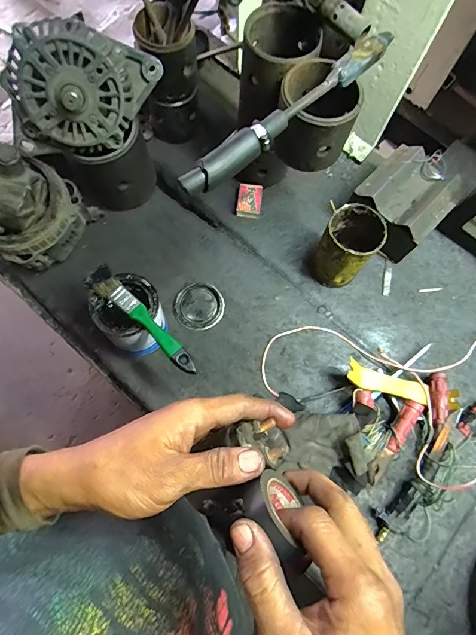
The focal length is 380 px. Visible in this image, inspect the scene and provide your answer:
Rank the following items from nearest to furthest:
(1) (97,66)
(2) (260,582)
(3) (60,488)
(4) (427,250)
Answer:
(2) (260,582)
(3) (60,488)
(1) (97,66)
(4) (427,250)

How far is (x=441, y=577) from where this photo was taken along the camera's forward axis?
1.576 ft

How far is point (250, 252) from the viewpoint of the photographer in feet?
1.99

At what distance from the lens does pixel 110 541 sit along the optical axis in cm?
30.6

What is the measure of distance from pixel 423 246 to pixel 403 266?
5.1 centimetres

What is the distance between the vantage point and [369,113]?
758mm

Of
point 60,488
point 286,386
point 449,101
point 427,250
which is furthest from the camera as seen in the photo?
point 449,101

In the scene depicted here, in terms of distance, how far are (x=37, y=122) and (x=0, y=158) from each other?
0.06 meters

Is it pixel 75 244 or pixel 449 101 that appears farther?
pixel 449 101

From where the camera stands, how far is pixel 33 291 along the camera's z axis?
587 millimetres

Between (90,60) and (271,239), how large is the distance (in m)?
0.33

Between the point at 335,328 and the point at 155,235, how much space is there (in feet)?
1.07

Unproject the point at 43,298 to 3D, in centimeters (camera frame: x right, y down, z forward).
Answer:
(-30.2, -3.0, 58.4)

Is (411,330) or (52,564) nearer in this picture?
(52,564)

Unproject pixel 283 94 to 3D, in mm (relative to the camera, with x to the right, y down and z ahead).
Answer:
(49, -241, 407)

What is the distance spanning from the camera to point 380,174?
0.55 m

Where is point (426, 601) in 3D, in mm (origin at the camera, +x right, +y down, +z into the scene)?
(235, 356, 471)

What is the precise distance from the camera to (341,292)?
22.93 inches

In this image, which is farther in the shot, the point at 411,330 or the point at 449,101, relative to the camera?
the point at 449,101

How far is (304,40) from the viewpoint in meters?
0.46

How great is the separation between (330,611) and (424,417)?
383 mm

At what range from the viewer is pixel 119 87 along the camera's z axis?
0.44 m

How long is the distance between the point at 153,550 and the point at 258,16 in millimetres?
573
